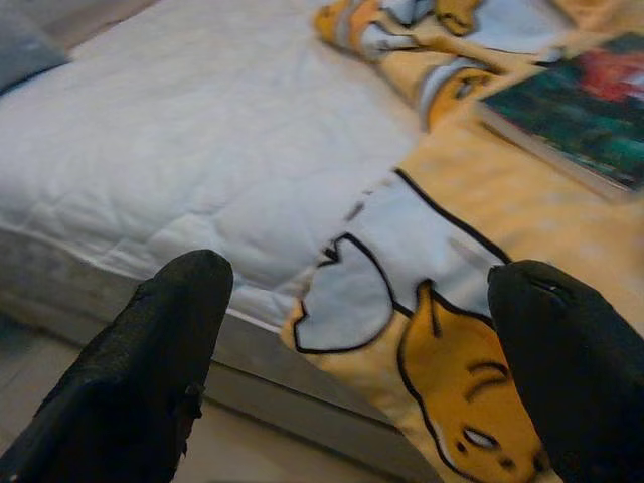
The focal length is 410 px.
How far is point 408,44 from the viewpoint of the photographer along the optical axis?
46.7 centimetres

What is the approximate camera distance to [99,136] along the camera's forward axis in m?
0.636

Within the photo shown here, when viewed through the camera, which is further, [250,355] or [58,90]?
[58,90]

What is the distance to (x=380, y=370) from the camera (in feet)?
1.133

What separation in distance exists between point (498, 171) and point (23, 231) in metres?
0.678

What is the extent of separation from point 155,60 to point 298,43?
1.059 feet

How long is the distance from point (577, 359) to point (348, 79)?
20.66 inches

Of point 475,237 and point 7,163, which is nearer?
point 475,237

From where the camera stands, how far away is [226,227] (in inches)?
17.54

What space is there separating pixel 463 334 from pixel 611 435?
246 mm

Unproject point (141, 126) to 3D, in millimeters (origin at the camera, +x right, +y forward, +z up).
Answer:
(-280, 621, 180)

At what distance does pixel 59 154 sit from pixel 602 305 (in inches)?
29.17

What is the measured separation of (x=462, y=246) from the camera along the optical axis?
302mm

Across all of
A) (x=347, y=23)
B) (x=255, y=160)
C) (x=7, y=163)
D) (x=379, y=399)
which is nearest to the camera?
(x=379, y=399)

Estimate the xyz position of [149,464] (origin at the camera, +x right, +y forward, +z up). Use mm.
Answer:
(-28, 65, -35)

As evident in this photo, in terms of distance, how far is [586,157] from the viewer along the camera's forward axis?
286 mm

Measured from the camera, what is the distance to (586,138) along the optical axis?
0.975 ft

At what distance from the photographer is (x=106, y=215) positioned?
0.536m

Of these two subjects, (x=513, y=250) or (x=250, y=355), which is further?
(x=250, y=355)

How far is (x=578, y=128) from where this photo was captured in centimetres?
30.6

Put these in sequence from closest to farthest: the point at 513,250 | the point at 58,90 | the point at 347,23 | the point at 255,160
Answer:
the point at 513,250
the point at 255,160
the point at 347,23
the point at 58,90

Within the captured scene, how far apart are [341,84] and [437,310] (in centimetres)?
35.2

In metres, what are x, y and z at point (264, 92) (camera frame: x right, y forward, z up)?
(-0.088, 0.586, 0.219)
